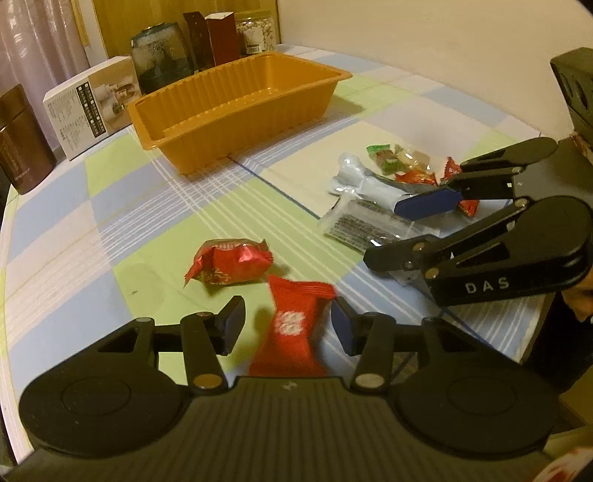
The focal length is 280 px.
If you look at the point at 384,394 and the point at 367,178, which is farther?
the point at 367,178

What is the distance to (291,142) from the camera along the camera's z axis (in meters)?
0.33

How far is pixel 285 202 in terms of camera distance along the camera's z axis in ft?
0.86

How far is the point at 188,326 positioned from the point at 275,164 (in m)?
0.24

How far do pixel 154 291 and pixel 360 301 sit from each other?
0.16 m

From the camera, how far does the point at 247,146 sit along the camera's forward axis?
1.077ft

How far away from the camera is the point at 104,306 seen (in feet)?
0.65

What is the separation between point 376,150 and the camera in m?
0.28

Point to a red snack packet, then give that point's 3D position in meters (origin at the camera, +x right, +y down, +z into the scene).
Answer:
(293,330), at (0.002, 0.053, 0.149)

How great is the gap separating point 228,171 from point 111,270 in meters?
0.17

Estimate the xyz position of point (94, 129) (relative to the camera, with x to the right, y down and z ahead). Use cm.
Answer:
(-35.7, -19.3, 39.0)

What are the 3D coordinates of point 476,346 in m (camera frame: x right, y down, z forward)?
(0.058, 0.035, 0.067)

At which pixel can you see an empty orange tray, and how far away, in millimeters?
[238,108], 268 millimeters

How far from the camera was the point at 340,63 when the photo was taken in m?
0.55

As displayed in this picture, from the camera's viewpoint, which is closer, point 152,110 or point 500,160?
point 500,160

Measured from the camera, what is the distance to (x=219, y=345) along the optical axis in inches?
3.91

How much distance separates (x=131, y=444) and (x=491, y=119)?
0.56 m

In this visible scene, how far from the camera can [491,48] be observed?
325 millimetres

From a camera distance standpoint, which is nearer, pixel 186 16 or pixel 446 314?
pixel 446 314
